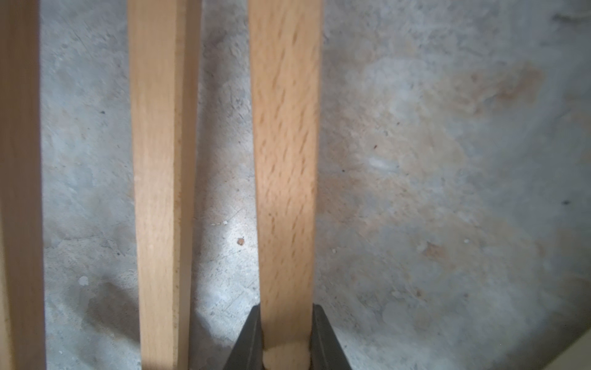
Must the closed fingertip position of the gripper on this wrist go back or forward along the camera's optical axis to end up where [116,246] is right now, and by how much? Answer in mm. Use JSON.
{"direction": "forward", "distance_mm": 33}

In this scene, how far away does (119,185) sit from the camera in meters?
0.121

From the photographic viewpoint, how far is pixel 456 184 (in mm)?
83

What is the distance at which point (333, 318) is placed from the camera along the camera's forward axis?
103 mm

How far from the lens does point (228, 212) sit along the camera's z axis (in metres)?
0.108

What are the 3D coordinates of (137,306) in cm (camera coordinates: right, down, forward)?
(-9.5, 6.6, 13.1)

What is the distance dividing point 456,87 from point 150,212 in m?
0.129

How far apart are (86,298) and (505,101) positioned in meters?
0.246

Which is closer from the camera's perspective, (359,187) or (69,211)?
(359,187)

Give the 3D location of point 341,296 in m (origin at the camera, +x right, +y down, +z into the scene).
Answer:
(0.026, 0.046, 0.100)

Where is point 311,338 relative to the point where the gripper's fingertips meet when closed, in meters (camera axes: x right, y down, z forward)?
(0.008, 0.000, -0.017)

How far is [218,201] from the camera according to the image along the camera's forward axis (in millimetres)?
108

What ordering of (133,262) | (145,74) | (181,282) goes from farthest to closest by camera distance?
(133,262) → (181,282) → (145,74)

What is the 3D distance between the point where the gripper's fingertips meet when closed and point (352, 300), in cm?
3.1

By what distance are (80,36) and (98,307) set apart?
0.506 ft

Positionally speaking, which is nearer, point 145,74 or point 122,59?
point 145,74

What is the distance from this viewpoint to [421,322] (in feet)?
0.307

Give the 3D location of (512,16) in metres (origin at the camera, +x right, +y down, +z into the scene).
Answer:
(0.079, -0.058, 0.072)

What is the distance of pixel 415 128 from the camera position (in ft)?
0.275

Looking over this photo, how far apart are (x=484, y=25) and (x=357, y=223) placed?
8.1cm

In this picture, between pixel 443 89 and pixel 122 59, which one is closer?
pixel 443 89

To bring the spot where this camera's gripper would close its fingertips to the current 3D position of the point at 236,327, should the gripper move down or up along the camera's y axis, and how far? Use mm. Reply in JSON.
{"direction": "down", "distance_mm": 19}

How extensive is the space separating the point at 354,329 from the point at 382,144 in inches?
3.24

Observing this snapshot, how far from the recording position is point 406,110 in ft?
0.274

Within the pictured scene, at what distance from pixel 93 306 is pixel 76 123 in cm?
11.1

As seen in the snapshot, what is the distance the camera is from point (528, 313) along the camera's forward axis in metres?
0.083

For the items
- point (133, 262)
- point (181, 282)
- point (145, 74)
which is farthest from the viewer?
point (133, 262)
